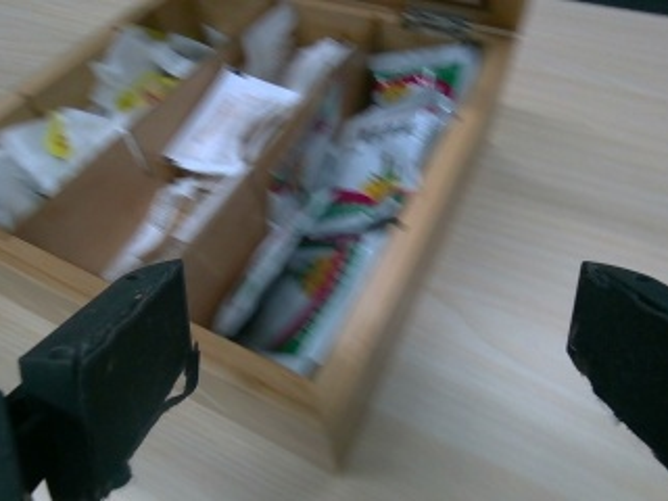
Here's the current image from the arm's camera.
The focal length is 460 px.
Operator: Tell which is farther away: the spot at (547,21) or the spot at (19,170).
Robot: Of the spot at (547,21) and the spot at (19,170), the one farther from the camera is the spot at (547,21).
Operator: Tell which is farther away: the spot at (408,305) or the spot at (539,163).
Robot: Of the spot at (408,305) and the spot at (539,163), the one farther from the camera is the spot at (539,163).
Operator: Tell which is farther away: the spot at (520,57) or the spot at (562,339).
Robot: Of the spot at (520,57) and the spot at (562,339), the one farther from the camera is the spot at (520,57).
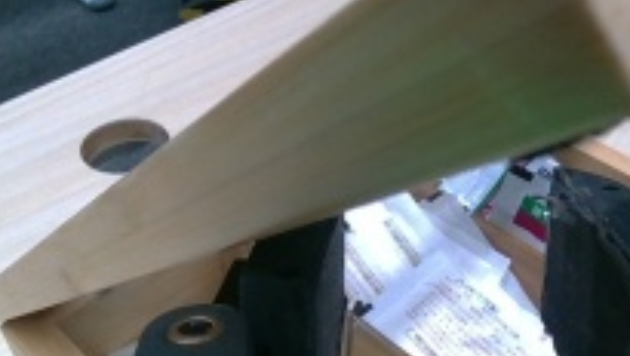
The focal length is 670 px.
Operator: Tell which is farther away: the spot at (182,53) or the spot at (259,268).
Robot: Of the spot at (182,53) and the spot at (259,268), the one farther from the camera is the spot at (182,53).
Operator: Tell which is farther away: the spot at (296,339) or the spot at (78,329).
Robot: Of the spot at (296,339) and the spot at (78,329), the one farther from the camera is the spot at (78,329).
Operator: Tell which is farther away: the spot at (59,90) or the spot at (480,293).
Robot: Of the spot at (59,90) and the spot at (480,293), the one farther from the camera is the spot at (59,90).
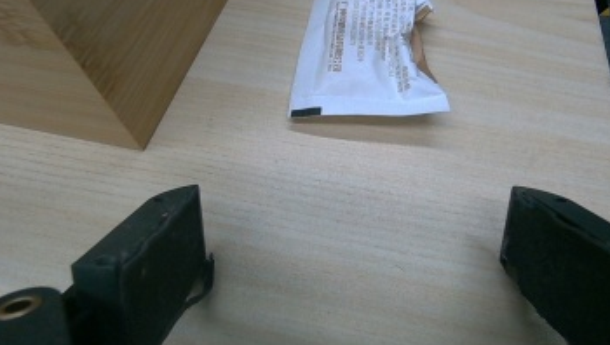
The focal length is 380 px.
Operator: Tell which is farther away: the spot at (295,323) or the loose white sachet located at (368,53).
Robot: Of the spot at (295,323) and the loose white sachet located at (368,53), the one farther from the camera is the loose white sachet located at (368,53).
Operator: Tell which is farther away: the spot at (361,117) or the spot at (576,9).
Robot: Of the spot at (361,117) and the spot at (576,9), the one farther from the camera is the spot at (576,9).
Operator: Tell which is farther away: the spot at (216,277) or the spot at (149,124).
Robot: Of the spot at (216,277) and the spot at (149,124), the one farther from the camera is the spot at (149,124).
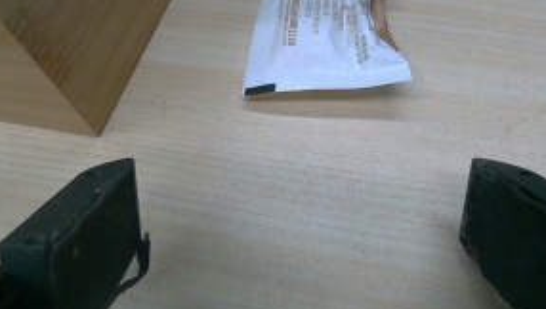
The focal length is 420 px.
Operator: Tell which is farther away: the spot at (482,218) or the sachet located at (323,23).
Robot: Of the spot at (482,218) and the sachet located at (323,23), the one farther from the camera is the sachet located at (323,23).
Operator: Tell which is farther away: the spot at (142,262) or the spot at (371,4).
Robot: Of the spot at (142,262) and the spot at (371,4), the one farther from the camera is the spot at (371,4).
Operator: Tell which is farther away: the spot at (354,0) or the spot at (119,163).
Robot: Of the spot at (354,0) and the spot at (119,163), the one farther from the camera is the spot at (354,0).
